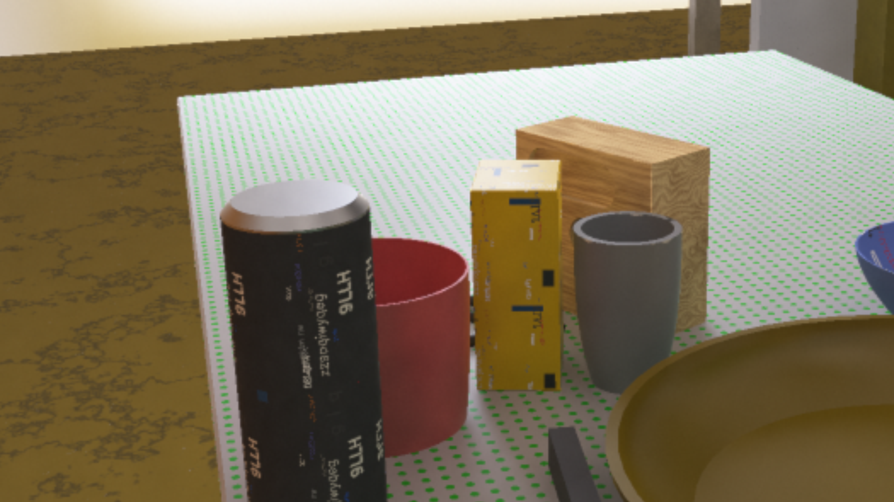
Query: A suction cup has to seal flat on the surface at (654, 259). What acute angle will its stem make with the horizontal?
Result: 0 degrees.
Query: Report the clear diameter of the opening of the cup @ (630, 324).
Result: 43 millimeters.
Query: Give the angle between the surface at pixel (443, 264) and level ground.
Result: 90 degrees.
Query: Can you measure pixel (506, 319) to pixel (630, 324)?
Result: 58 millimeters.
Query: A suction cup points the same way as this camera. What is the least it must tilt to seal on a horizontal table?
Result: 71 degrees.
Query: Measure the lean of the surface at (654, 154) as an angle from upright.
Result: 89 degrees.
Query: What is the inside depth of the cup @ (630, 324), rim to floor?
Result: 74 millimeters.
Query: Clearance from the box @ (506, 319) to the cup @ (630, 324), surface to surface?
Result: 6 millimeters.
